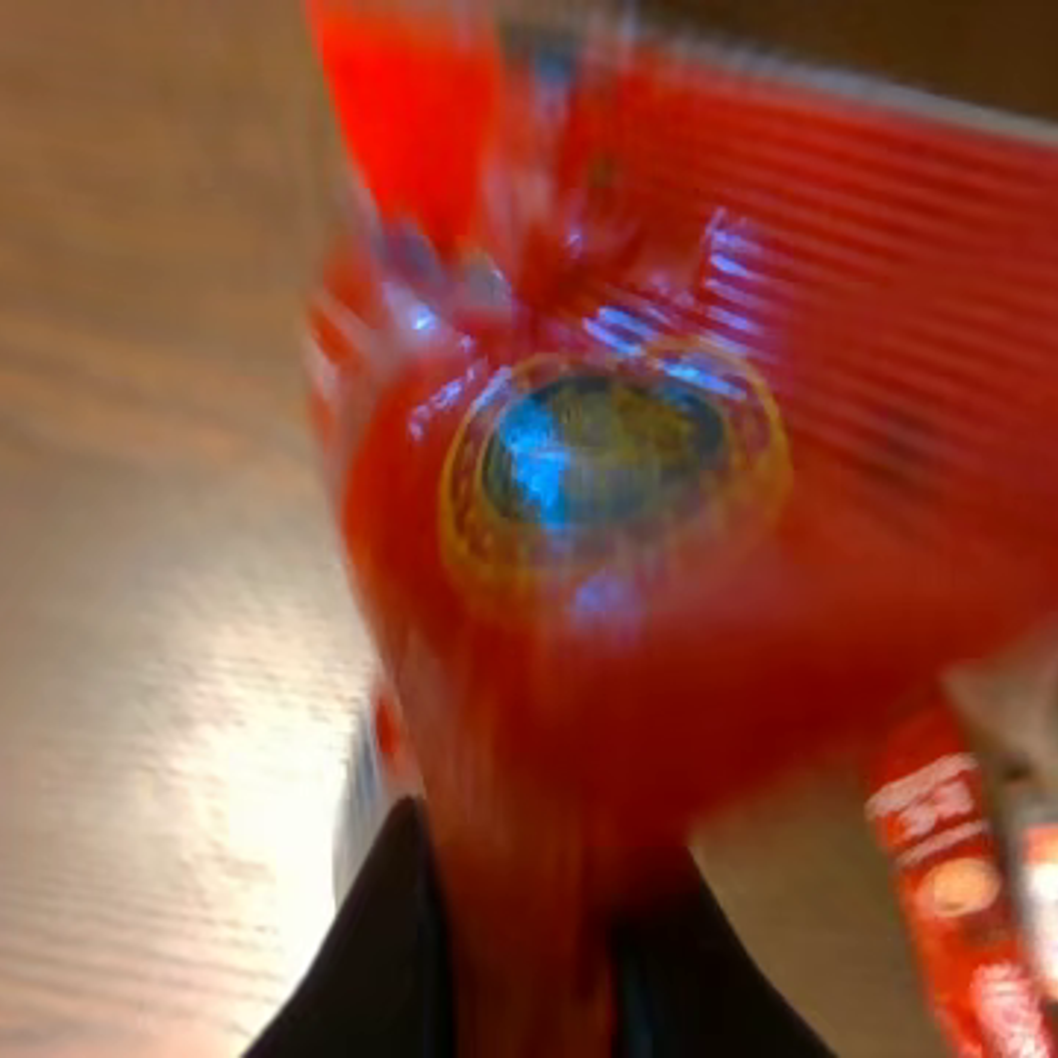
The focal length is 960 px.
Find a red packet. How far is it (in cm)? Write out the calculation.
Location: (927, 806)
Endpoints: (903, 906), (999, 878)
Apparent size = sqrt((999 - 903)^2 + (906 - 878)^2) = 100 px
Actual size: about 2.6 cm
Depth = focal length * actual size / apparent size = 960 * 2.6 / 100 = 25.0 cm
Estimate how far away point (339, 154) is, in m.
0.23
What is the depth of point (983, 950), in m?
0.26
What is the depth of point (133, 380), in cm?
24.9
